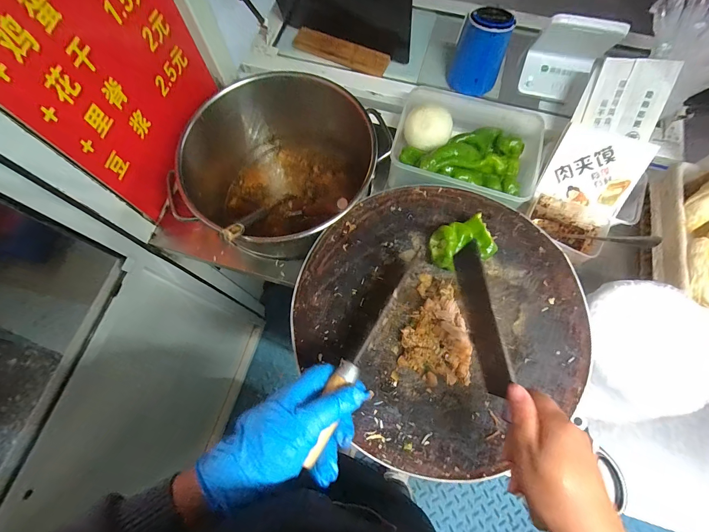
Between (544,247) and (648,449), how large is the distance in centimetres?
31.8

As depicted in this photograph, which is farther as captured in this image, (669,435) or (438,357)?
(669,435)

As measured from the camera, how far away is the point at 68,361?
541 mm

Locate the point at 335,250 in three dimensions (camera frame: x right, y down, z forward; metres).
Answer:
(-0.027, -0.022, 0.457)

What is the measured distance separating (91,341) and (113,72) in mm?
429

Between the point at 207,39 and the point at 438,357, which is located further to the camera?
the point at 207,39

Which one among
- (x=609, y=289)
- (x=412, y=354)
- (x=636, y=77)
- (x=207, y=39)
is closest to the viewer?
(x=412, y=354)

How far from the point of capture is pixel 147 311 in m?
0.667

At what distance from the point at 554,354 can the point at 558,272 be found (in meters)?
0.115

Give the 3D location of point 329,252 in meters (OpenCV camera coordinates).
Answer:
(-0.035, -0.019, 0.456)

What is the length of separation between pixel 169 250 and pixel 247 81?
0.355 meters

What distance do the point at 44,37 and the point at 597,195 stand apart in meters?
0.824

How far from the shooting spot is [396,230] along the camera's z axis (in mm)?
470

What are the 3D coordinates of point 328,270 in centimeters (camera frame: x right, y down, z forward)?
(-3.6, 0.6, 44.8)

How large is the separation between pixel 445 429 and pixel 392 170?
0.411m

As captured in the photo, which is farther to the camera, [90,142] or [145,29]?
[145,29]

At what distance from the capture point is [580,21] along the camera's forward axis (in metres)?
0.525

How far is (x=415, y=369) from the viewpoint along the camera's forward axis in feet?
1.294

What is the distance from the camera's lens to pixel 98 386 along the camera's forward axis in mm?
623

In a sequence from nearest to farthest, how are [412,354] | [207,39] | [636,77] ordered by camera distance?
[412,354], [636,77], [207,39]

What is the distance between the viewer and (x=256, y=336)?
4.370 feet

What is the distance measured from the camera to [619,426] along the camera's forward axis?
46.1 centimetres

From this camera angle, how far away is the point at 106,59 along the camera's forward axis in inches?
18.57
